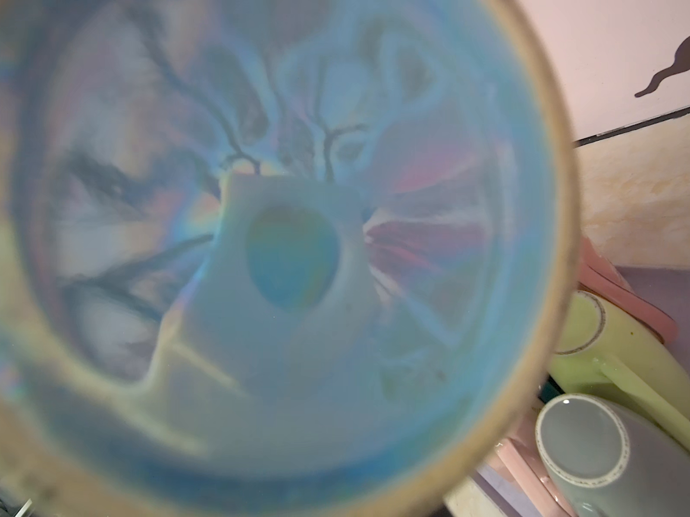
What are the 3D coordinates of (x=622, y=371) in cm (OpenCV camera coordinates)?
(20.0, 7.6, 20.8)

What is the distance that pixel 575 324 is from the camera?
230mm

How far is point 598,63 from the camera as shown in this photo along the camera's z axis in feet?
1.399

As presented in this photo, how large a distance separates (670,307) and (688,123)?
0.265m

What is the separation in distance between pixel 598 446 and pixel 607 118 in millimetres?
517

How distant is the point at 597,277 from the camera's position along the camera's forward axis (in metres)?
0.255

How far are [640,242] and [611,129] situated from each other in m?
0.257

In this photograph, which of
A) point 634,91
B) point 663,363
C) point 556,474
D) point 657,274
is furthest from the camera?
point 634,91

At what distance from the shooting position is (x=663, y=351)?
0.214 meters

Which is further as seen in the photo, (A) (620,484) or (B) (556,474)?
(B) (556,474)

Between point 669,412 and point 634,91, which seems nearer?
point 669,412

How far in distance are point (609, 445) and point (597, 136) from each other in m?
0.515

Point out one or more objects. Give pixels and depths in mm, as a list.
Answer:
- grey mug (595, 447): 182 mm
- pale green mug (617, 358): 209 mm

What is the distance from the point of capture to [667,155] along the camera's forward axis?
36.4 cm

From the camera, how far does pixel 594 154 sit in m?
0.466

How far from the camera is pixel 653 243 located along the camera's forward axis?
1.042 feet

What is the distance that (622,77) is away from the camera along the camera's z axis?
418 millimetres

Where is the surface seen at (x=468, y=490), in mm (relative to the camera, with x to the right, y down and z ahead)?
(137, 241, 329)
